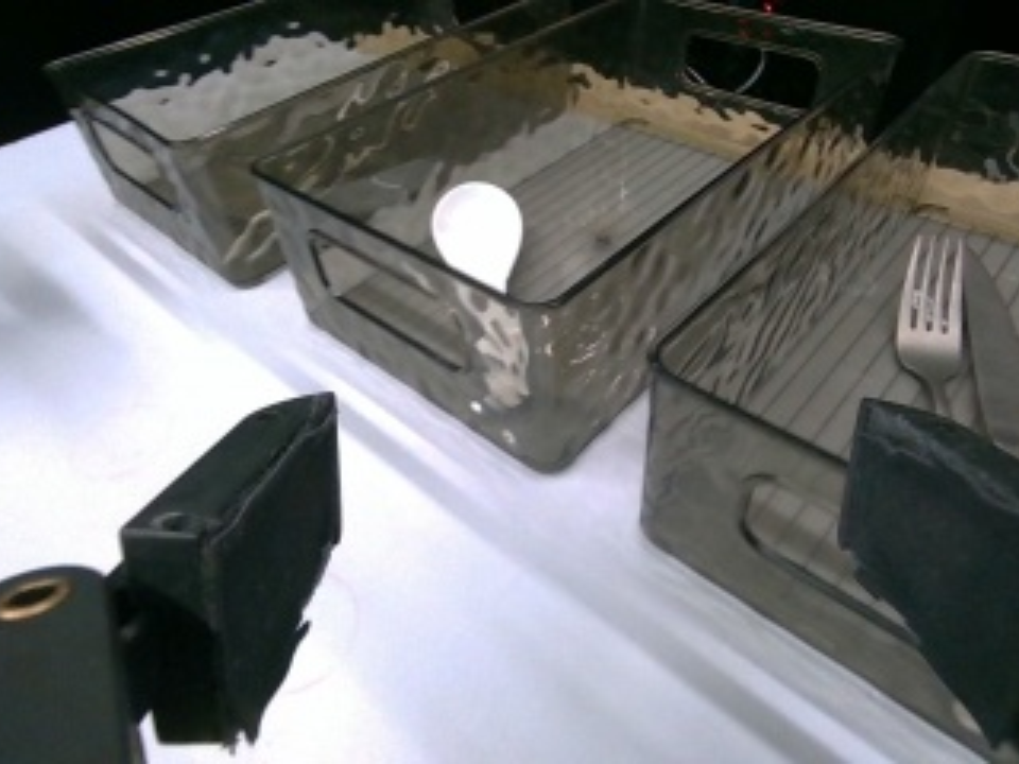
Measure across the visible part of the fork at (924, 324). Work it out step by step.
Real span ≈ 2.4 cm
Endpoints: (899, 324), (960, 326)
Span in the image = sqrt((960 - 899)^2 + (326 - 324)^2) = 61 px
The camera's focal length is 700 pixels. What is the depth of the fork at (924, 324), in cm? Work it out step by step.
Distance from the camera = focal length * real span / span in the image = 700 * 2.4 / 61 = 27.5 cm
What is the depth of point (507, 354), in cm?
21.4
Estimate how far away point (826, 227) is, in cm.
24.7
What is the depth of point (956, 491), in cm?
7.5
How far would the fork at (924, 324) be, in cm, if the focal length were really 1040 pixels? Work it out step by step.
Distance from the camera = focal length * real span / span in the image = 1040 * 2.4 / 61 = 40.9 cm
